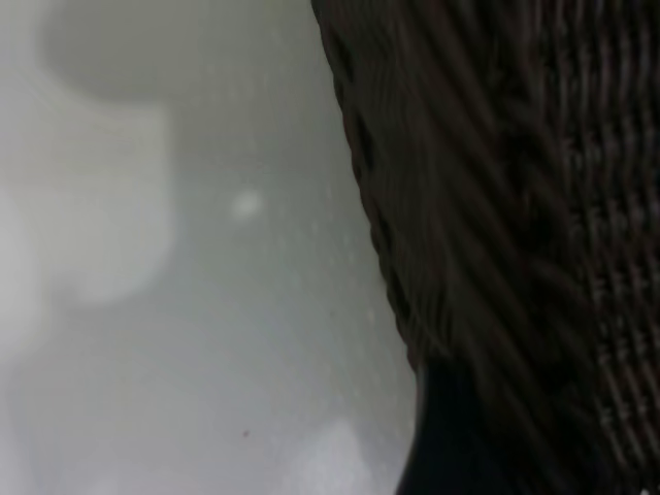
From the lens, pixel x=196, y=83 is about 18.5 centimetres away.
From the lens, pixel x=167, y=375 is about 19.8 centimetres away.
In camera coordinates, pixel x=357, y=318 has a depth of 20.8 centimetres.
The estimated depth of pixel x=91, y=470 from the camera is 19.9 centimetres.
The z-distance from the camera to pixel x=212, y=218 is 19.2 centimetres.
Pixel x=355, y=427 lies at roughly 21.5 centimetres from the camera.
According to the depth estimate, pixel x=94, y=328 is 19.1 centimetres from the camera.
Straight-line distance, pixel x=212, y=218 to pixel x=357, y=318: 5.7 centimetres.
